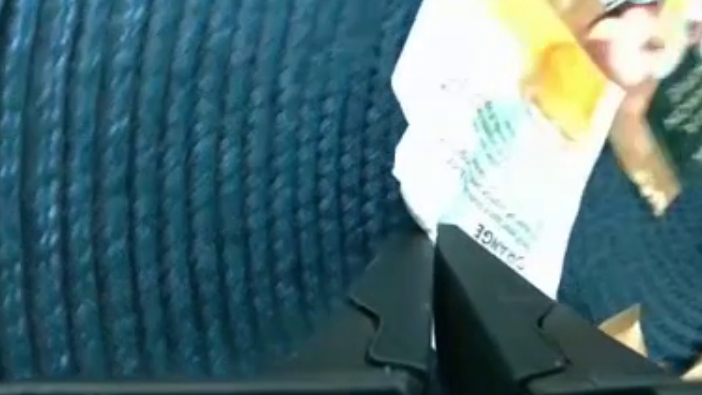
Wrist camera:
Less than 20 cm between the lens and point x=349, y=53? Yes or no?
yes
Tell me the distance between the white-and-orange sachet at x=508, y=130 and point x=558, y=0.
about 37 mm
